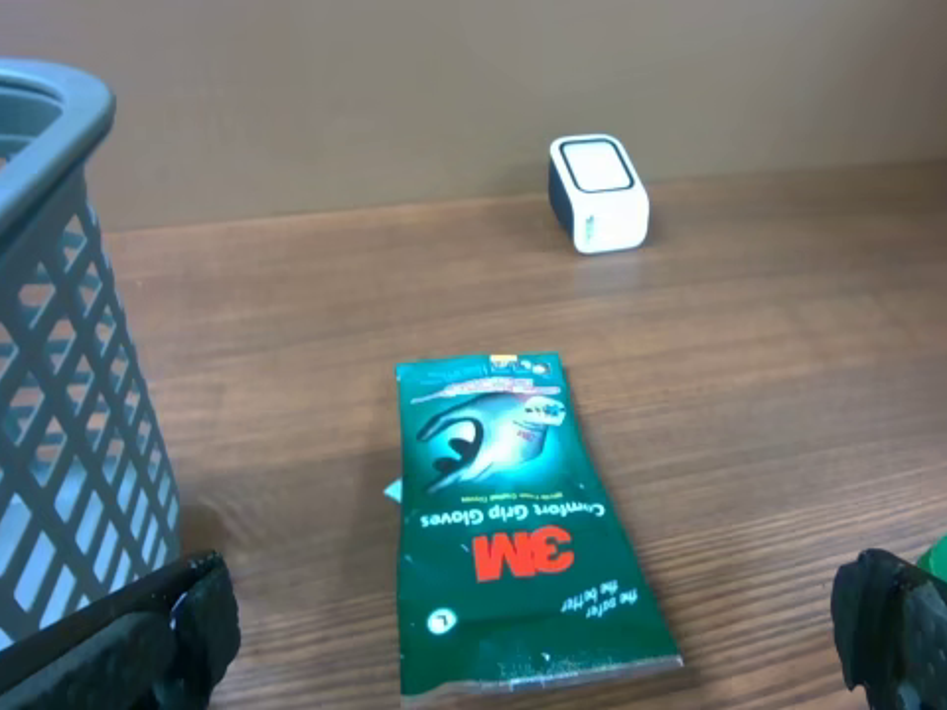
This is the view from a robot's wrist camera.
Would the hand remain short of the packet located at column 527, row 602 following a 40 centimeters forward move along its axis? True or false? false
